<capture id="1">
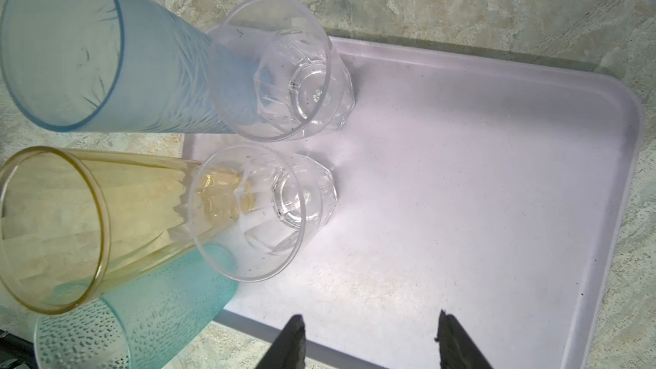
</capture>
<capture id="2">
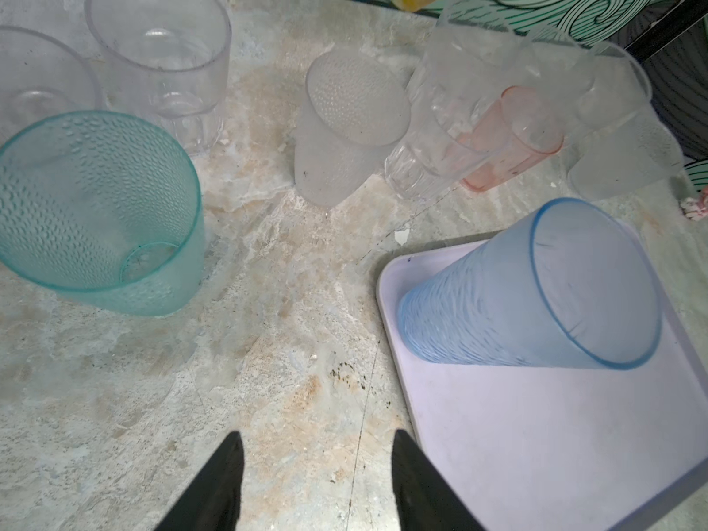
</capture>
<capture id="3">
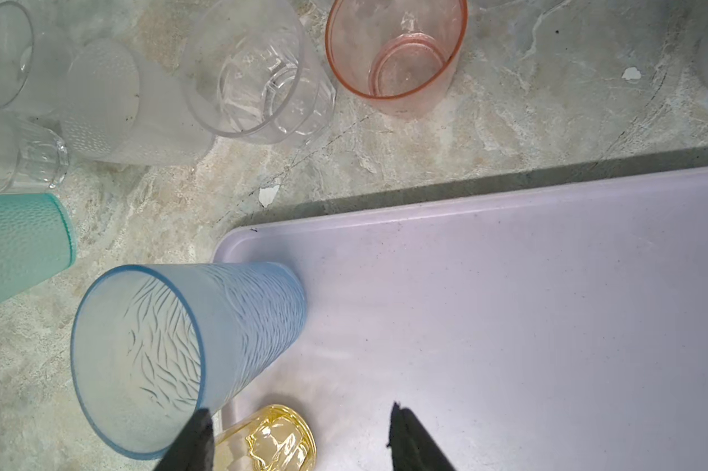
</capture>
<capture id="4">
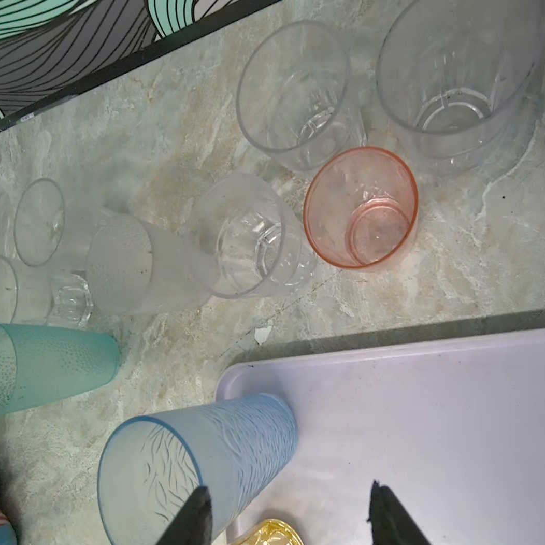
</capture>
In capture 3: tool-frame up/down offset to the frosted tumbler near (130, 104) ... up 37 mm
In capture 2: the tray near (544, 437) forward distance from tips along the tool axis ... 118 mm
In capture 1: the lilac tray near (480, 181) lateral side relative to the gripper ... right
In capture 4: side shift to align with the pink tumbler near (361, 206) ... right 65 mm
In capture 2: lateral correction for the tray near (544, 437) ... right
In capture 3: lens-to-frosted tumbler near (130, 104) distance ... 242 mm
